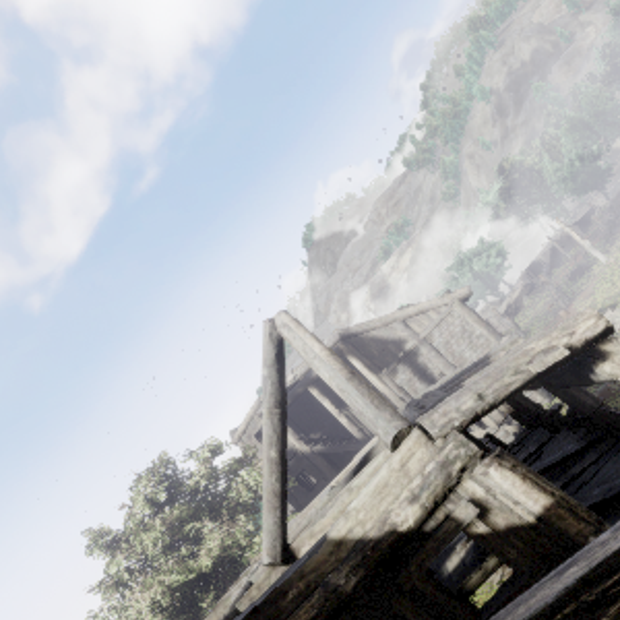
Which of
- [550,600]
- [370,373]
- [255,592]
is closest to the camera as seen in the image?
[550,600]

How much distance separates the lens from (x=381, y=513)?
27.0ft

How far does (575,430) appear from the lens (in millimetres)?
15177

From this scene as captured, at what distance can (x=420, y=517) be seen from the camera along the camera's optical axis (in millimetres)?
8098

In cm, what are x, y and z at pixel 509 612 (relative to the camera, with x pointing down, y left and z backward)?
(110, -73, -231)

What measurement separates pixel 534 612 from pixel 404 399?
28366mm

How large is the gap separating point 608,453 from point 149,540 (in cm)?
1729

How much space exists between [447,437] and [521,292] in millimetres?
79526

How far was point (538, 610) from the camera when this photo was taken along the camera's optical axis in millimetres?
2179

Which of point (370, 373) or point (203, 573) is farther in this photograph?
point (370, 373)

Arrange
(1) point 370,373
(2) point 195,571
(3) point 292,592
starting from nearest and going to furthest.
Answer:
1. (3) point 292,592
2. (2) point 195,571
3. (1) point 370,373

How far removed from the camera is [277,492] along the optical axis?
11.1 meters

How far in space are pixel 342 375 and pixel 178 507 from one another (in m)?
17.7

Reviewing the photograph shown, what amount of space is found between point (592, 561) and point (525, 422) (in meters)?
17.6

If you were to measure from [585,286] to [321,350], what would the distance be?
46.2 m

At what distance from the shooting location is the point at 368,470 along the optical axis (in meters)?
10.7

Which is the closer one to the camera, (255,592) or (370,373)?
(255,592)

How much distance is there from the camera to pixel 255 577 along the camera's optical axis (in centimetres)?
1236

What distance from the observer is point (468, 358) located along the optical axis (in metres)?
31.9

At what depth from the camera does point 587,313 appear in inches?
331

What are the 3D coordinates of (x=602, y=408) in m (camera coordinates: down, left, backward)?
(1.86, -5.22, -12.29)

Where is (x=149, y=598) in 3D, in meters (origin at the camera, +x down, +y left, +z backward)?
(10.53, 5.88, -22.32)

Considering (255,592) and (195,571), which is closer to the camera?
(255,592)
